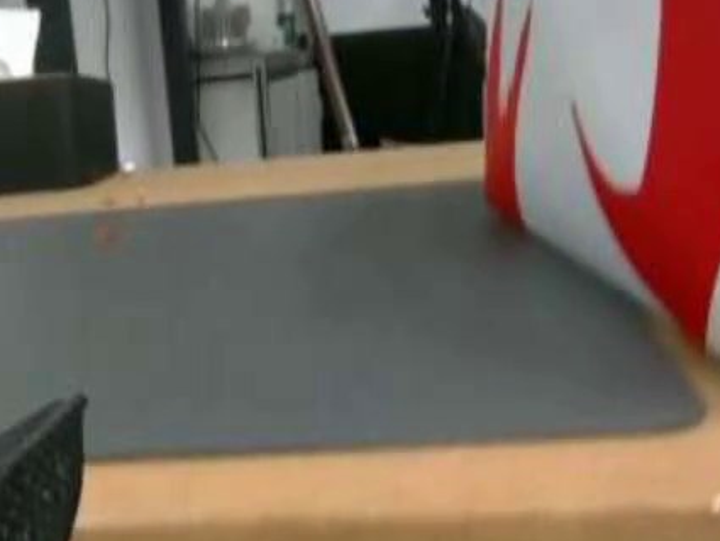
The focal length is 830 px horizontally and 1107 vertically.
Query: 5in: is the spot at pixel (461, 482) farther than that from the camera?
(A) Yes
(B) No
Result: A
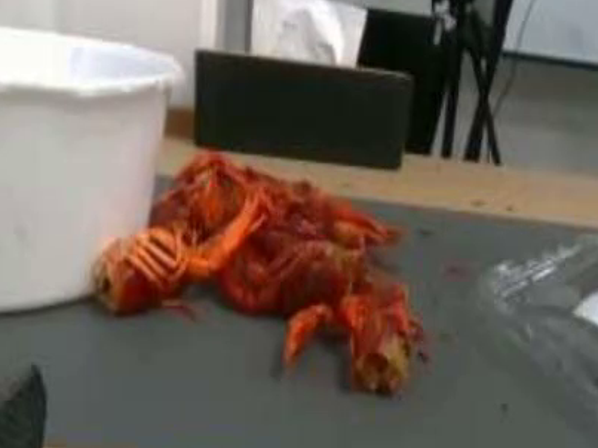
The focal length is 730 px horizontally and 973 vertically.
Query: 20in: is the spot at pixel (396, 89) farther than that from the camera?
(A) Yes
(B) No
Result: A
